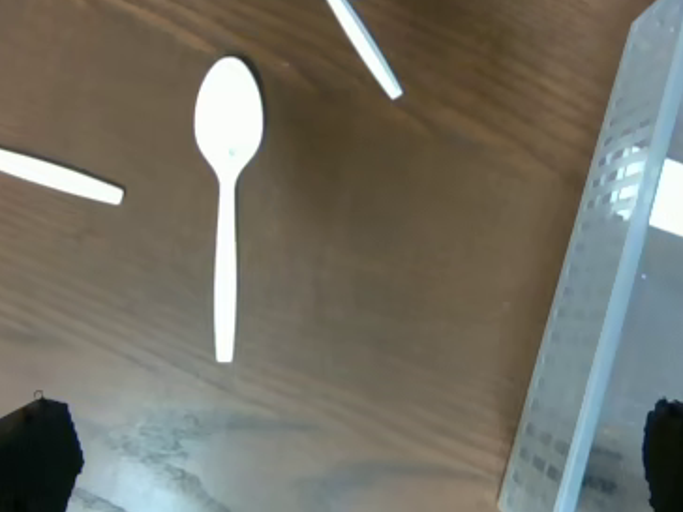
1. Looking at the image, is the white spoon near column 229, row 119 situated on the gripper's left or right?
Left
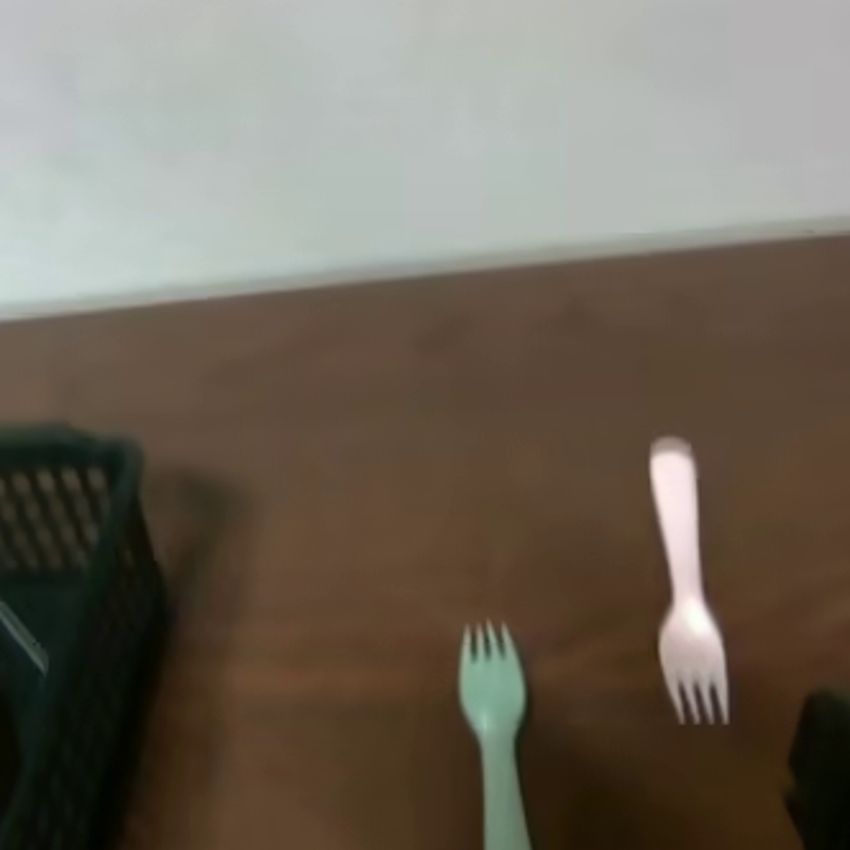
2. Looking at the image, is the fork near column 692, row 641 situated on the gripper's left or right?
Right
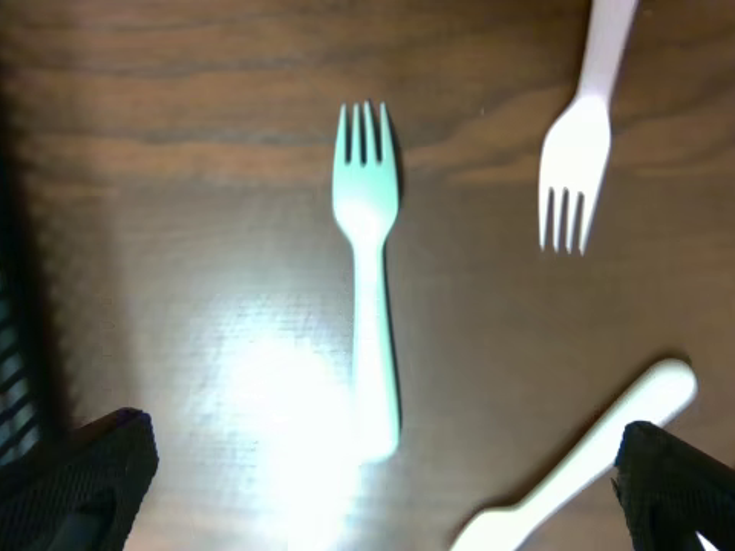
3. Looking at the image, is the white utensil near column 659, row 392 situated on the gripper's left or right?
Right
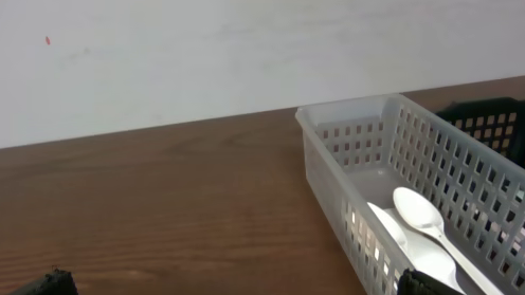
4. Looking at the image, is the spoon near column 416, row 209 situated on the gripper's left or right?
Right
